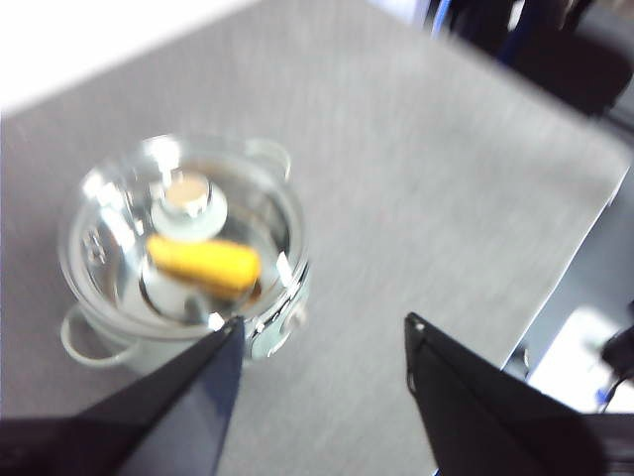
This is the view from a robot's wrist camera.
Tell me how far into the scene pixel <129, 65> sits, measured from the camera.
79.8 centimetres
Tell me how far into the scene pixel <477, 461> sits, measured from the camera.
8.7 centimetres
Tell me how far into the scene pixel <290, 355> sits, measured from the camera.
55.3 centimetres
